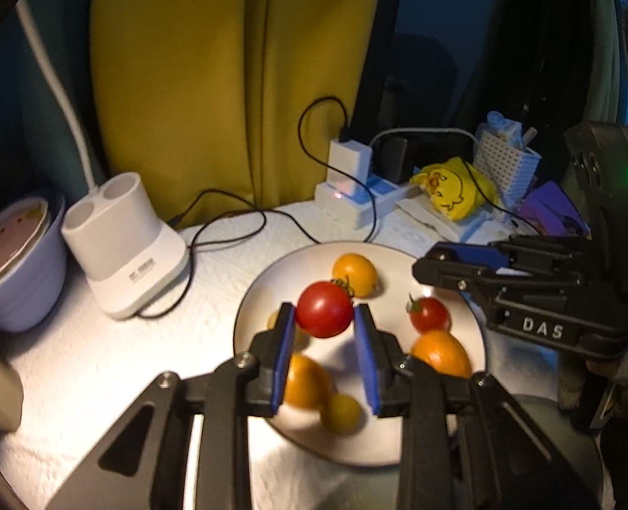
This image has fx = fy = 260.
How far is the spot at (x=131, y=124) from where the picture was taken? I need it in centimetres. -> roughly 16.7 centimetres
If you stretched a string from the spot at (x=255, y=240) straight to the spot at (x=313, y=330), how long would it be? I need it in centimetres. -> roughly 16.1 centimetres
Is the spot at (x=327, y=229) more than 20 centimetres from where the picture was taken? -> yes
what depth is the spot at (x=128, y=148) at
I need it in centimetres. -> roughly 18.2 centimetres
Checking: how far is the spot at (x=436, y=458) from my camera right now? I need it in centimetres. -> roughly 4.0 centimetres
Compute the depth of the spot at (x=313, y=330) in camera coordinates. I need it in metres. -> roughly 0.126 metres
